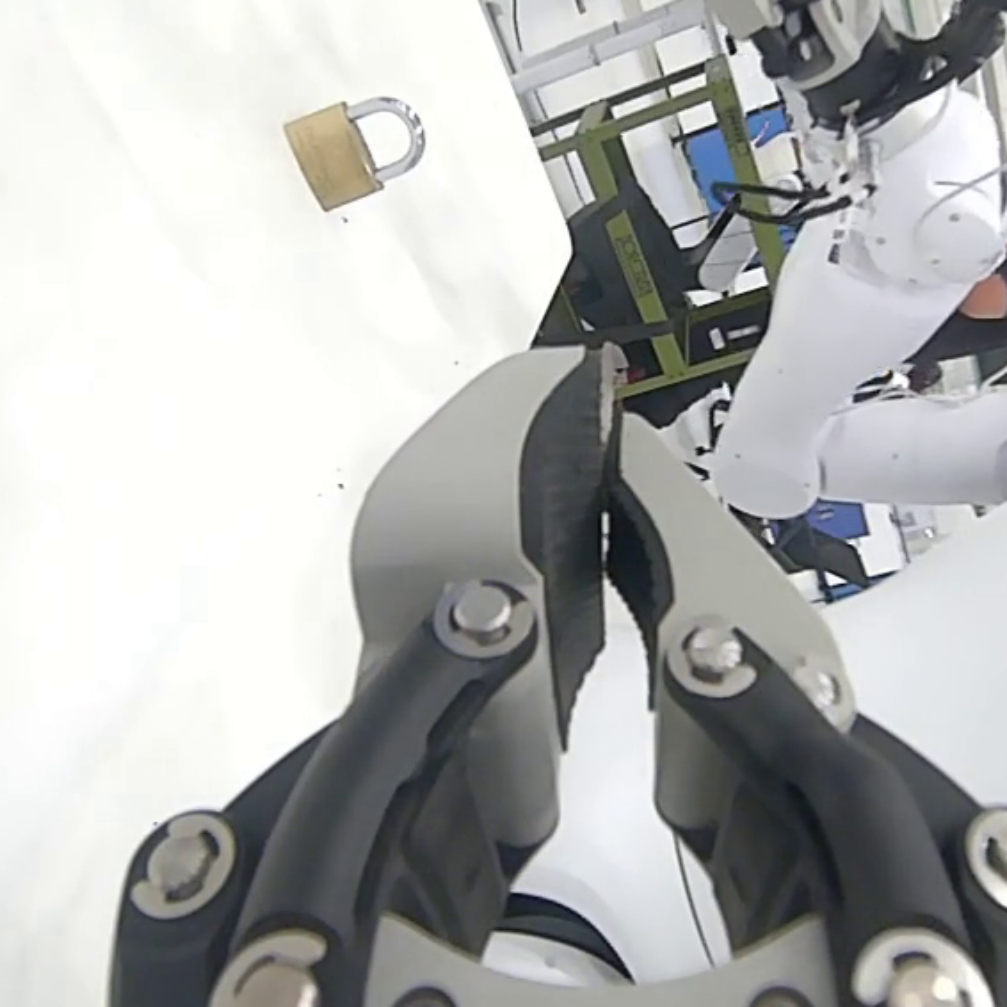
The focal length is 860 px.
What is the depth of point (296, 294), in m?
0.38
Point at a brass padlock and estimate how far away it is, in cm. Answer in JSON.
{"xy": [331, 152], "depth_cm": 40.9}
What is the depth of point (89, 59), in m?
0.29
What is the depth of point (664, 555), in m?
0.10
